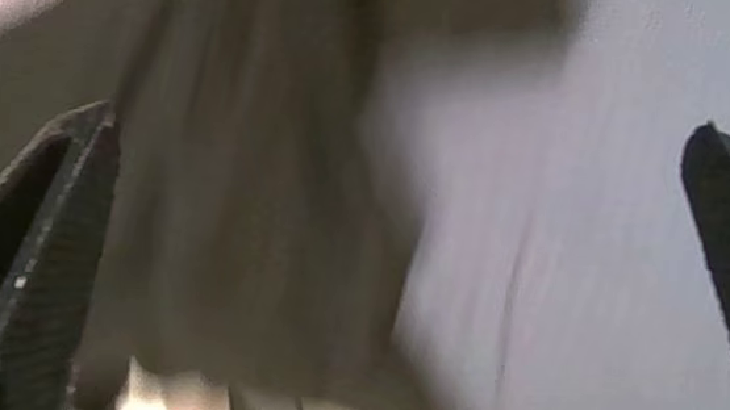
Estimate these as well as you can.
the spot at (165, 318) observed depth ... 27 centimeters
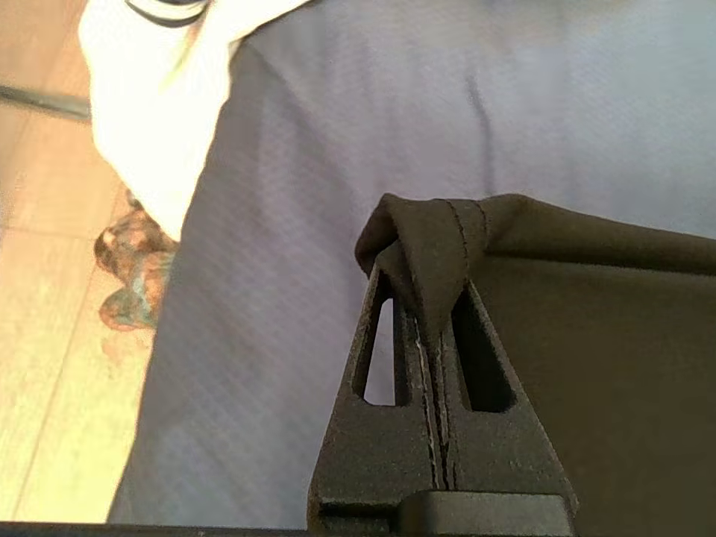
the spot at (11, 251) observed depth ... 93 centimeters
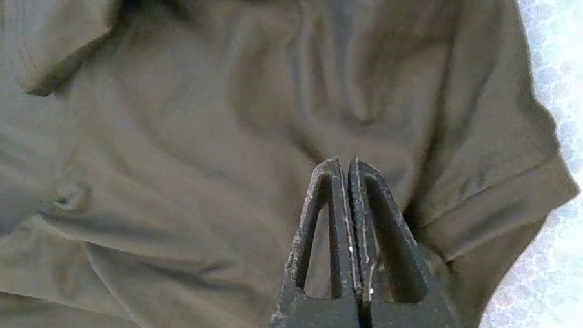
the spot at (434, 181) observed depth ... 16 centimeters
